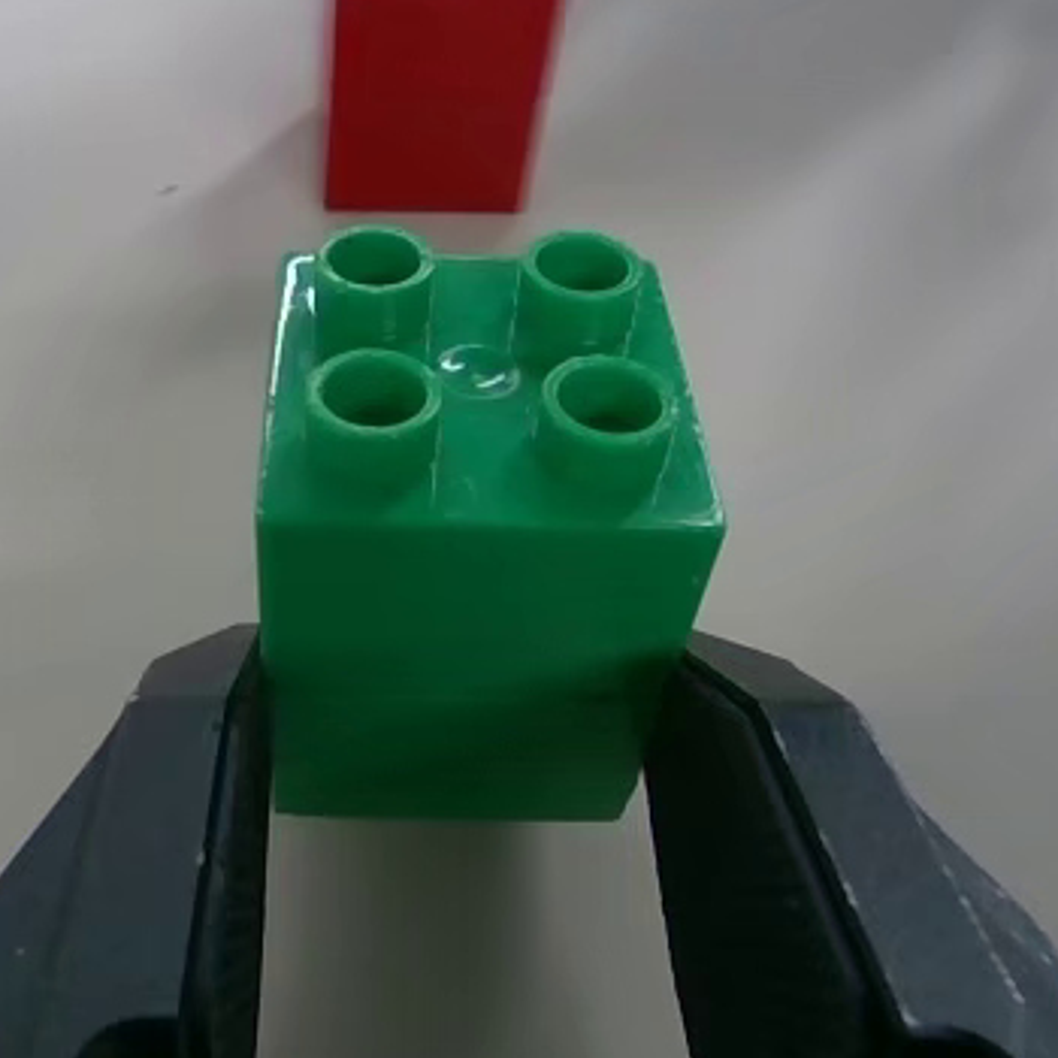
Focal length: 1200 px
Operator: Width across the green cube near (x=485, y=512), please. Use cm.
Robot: 3.2 cm
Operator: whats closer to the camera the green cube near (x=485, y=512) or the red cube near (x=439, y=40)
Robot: the green cube
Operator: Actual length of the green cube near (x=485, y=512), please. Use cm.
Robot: 4.9 cm
